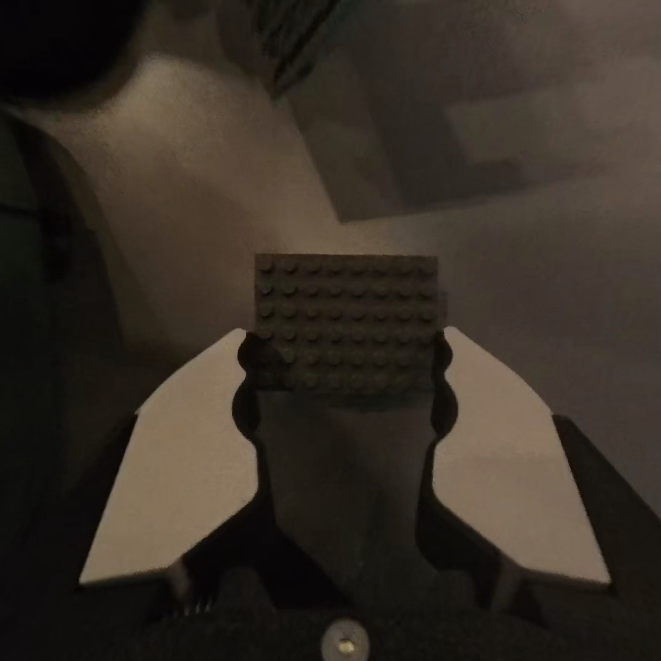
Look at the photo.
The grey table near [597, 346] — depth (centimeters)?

It's 15.2 cm away.

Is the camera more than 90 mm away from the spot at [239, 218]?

Yes.

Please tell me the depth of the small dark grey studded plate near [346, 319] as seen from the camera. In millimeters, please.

The small dark grey studded plate near [346, 319] sits about 143 mm away.

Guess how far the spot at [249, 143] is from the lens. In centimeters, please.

About 19.6 cm from the camera.

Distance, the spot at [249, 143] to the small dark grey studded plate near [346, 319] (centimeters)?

Close to 10.5 cm.

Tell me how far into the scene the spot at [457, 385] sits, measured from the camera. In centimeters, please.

I'd say 9.8 cm.

